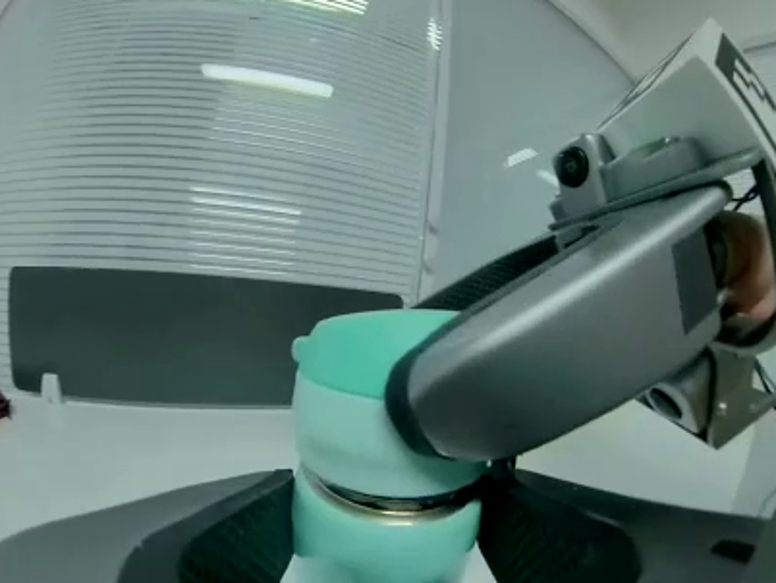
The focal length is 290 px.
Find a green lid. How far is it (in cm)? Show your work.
Position in the image: (352, 354)
Edge pixels: (373, 313), (380, 398)
Size in pixels = sqrt((380 - 373)**2 + (398 - 313)**2) = 85 px
Actual size ~ 1.9 cm
Distance from the camera = focal length * actual size / size in pixels = 290 * 1.9 / 85 = 6.5 cm
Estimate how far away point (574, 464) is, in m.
0.44
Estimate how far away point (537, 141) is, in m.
0.76
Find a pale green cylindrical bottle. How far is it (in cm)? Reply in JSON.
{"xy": [385, 520], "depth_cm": 7.2}
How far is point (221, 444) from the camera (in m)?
0.41
